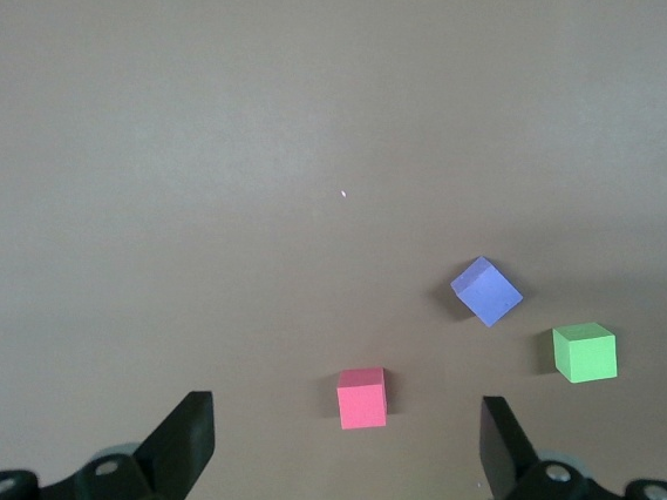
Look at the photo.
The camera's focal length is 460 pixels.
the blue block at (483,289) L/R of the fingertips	Right.
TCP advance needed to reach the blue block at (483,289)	413 mm.
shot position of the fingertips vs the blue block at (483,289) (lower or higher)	Lower.
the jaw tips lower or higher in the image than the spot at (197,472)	Higher.
